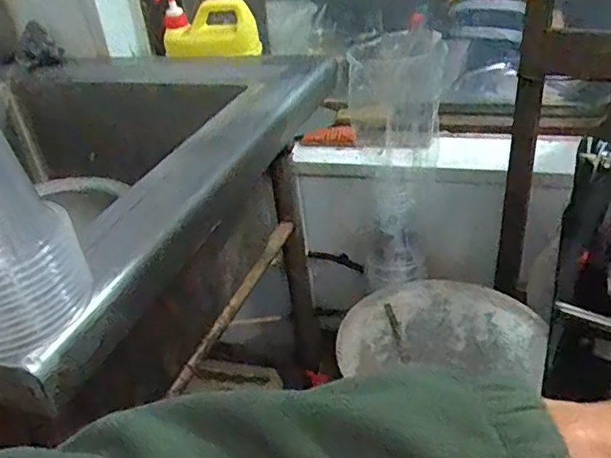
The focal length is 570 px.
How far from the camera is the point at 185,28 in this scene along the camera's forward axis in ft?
3.313

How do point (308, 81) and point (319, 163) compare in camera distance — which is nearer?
point (308, 81)

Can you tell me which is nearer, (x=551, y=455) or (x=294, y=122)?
(x=551, y=455)

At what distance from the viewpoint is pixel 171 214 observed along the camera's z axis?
483 millimetres

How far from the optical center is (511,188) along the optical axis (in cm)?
75.5

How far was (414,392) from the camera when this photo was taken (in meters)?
0.236

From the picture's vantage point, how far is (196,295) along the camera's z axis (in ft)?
2.093

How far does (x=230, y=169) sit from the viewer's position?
55.9 centimetres

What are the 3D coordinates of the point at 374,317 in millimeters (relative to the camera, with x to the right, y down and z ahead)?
(78, 99, 642)

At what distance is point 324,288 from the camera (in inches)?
41.52

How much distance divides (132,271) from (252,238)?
389 millimetres

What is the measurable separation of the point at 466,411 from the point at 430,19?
65.09 inches

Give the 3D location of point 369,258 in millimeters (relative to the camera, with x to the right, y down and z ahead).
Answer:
(104, 47, 925)

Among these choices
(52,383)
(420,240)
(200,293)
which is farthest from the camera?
(420,240)

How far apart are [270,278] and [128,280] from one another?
0.588 metres

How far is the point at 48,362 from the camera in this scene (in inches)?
13.65

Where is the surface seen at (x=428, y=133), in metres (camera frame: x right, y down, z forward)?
(0.171, -0.134, 0.803)

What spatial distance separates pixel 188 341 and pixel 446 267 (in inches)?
18.50

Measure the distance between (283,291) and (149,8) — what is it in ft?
2.103

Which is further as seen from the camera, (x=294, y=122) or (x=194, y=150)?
(x=294, y=122)

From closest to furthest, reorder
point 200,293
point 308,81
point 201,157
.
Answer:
1. point 201,157
2. point 200,293
3. point 308,81

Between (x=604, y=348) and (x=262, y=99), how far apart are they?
46.7cm

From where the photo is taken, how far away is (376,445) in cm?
22.9
